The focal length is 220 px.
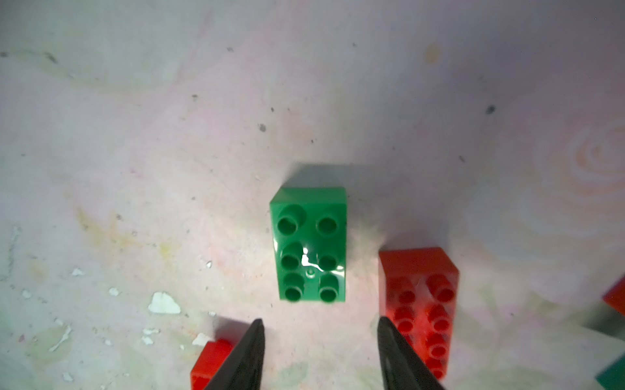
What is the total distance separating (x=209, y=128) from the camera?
0.326 feet

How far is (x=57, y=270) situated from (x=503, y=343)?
0.27 m

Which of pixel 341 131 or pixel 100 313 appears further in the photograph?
pixel 100 313

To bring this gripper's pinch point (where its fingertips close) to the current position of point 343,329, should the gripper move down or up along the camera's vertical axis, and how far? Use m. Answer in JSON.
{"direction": "down", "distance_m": 0.023}

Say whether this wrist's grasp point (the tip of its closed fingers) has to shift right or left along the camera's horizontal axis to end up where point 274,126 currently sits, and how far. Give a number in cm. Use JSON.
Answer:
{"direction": "left", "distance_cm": 1.9}

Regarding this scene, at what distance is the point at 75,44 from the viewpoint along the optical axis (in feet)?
0.30

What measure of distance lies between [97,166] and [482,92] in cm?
17.9

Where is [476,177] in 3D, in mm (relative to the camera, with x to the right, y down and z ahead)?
(72, -10, 99)

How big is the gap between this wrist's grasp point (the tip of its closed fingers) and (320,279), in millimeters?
18

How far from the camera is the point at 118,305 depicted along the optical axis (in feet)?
0.47

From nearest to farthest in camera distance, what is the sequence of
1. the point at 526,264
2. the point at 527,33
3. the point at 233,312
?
the point at 527,33 → the point at 526,264 → the point at 233,312

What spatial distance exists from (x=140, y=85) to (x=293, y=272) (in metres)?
0.10

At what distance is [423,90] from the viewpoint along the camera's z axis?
0.290 feet

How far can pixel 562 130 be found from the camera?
0.09 metres

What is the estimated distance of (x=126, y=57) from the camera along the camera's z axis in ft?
0.30

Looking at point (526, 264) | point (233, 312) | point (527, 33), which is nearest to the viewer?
point (527, 33)

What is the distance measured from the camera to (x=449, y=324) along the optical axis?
10.2cm

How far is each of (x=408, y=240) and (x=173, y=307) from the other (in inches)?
5.81

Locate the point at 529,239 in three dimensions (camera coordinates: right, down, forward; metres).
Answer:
(0.104, 0.017, 0.107)

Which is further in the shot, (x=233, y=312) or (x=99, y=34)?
(x=233, y=312)

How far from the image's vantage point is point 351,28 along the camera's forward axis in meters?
0.08

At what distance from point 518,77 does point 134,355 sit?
266 mm

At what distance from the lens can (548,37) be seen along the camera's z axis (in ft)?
0.26

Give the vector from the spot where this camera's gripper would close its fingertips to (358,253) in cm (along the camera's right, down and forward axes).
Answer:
(2.2, -2.5, 2.2)

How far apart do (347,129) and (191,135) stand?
71mm

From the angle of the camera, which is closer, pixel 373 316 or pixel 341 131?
pixel 341 131

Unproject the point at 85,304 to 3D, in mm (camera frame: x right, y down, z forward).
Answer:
(-151, 63, 143)
